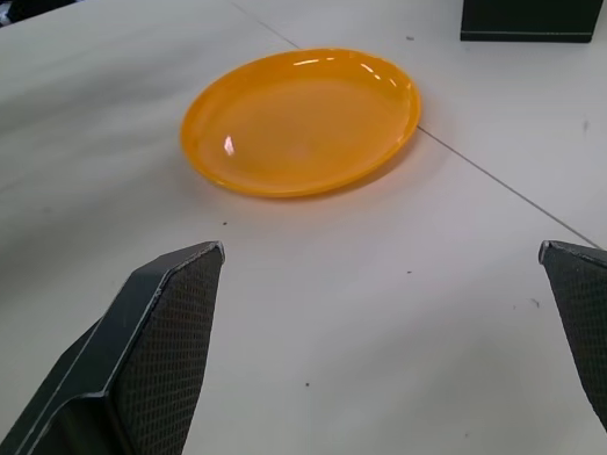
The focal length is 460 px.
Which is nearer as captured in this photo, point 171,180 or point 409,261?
point 409,261

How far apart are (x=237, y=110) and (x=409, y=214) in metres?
0.20

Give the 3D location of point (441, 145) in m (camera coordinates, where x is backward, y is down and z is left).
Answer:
(-0.358, -0.065, -0.109)

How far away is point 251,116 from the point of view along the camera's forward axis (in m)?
0.41

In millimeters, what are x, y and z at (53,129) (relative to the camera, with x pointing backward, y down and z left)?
(-441, -94, 239)

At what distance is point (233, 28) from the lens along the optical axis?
21.72 inches

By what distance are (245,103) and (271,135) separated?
2.27 inches

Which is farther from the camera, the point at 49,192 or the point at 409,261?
the point at 49,192

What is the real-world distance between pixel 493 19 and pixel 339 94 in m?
0.18

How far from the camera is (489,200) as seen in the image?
31.3 centimetres

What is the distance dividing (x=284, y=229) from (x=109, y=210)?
0.14m

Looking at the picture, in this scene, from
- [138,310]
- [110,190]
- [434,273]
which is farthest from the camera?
[110,190]

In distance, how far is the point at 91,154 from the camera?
0.40 m

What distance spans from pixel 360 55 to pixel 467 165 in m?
0.16

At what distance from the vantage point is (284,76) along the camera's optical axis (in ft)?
1.45

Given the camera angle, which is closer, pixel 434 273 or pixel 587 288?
pixel 587 288

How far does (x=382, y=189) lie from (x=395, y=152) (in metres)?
0.03

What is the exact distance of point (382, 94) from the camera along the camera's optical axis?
40.0 cm

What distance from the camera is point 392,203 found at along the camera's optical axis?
319 millimetres

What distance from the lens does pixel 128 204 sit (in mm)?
351

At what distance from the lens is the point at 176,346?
7.5cm

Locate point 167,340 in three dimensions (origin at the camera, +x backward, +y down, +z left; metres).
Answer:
(-0.072, 0.018, 0.021)

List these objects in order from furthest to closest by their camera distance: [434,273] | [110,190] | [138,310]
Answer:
[110,190] > [434,273] > [138,310]
